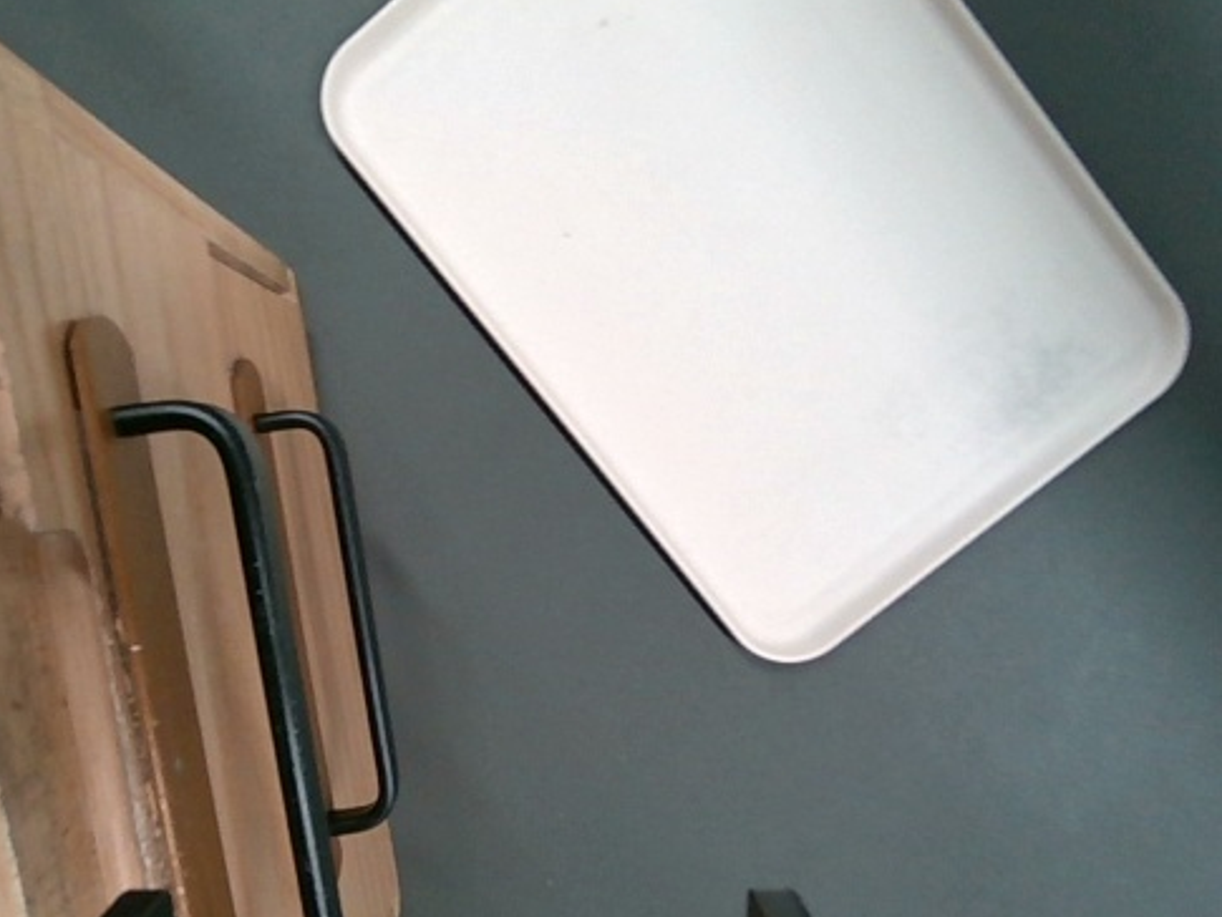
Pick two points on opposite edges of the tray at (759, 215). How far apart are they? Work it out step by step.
True span ≈ 26.9 cm
Edges: (534, 387), (982, 32)
Span in the image = √((982 − 534)² + (387 − 32)²) = 572 px
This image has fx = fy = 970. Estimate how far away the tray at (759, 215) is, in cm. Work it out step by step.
Depth = focal length × true span / span in the image = 970 × 26.9 / 572 = 45.6 cm
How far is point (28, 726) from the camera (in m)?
0.185
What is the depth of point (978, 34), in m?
0.454
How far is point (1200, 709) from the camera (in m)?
0.500
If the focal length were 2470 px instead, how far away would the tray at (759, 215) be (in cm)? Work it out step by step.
Depth = focal length × true span / span in the image = 2470 × 26.9 / 572 = 116.2 cm
